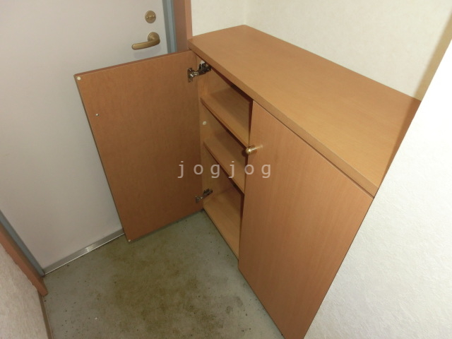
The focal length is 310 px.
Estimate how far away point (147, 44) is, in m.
1.18
